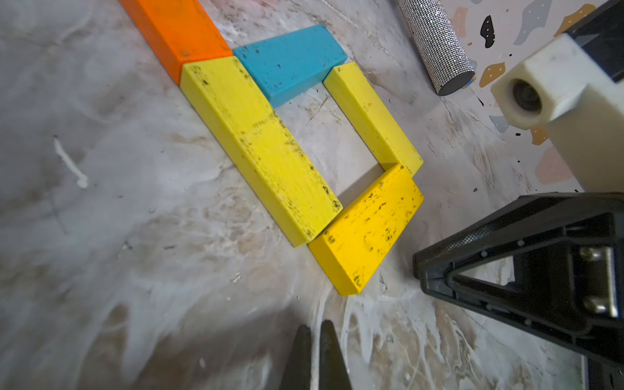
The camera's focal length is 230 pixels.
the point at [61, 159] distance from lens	8 cm
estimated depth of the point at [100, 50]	10 cm
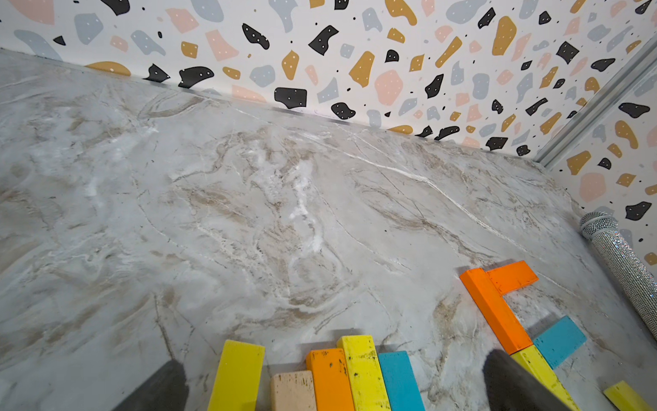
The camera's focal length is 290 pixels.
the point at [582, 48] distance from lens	55 cm
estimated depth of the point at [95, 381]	18 cm
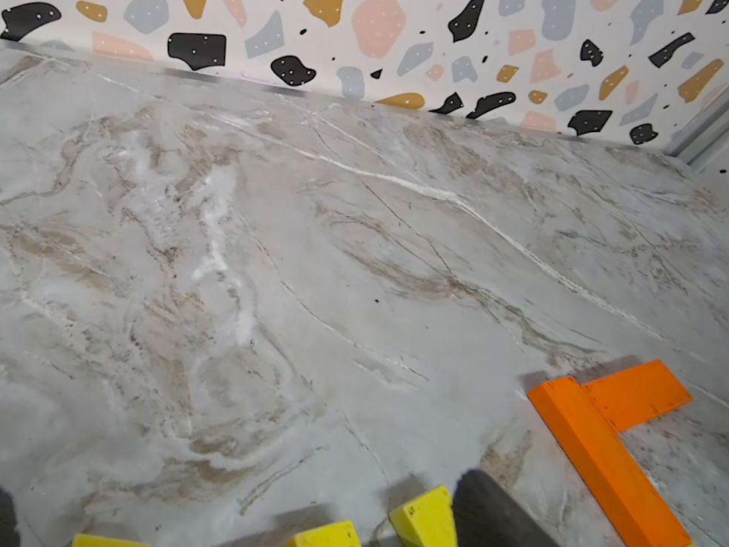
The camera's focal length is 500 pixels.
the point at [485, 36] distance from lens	55 cm
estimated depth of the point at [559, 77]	64 cm
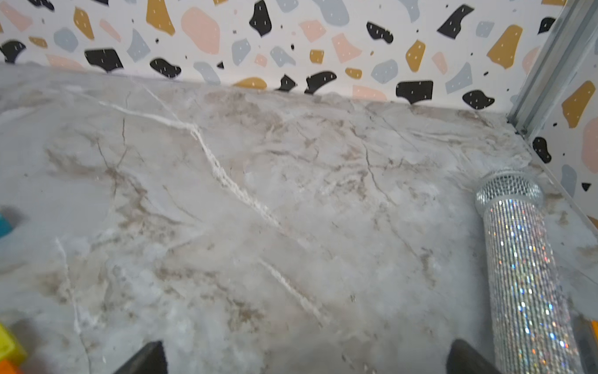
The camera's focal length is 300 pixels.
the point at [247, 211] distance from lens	27 cm
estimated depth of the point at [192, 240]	24 cm
